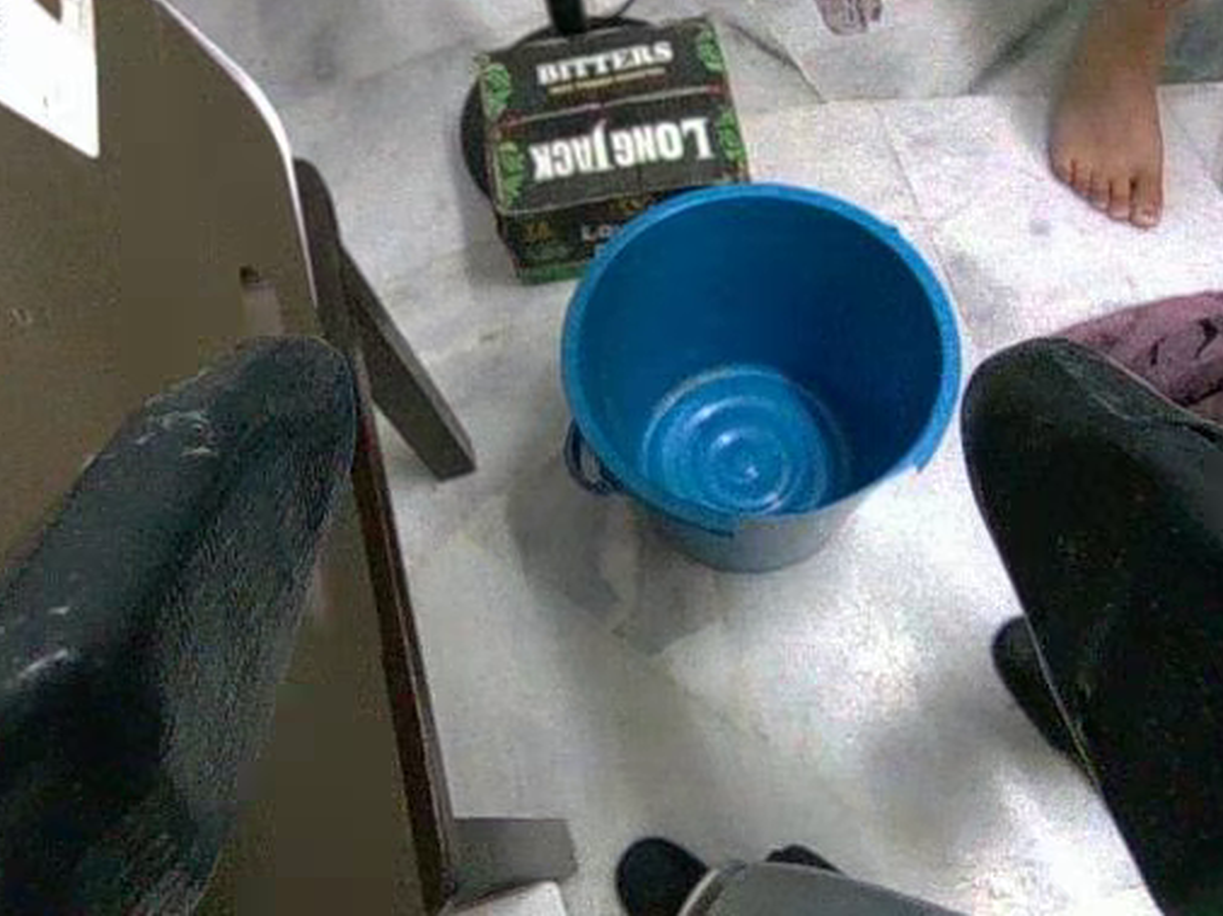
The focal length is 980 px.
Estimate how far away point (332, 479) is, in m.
0.10
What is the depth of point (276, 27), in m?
1.14
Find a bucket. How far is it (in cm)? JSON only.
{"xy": [755, 363], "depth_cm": 87.2}
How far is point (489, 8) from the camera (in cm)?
112.5
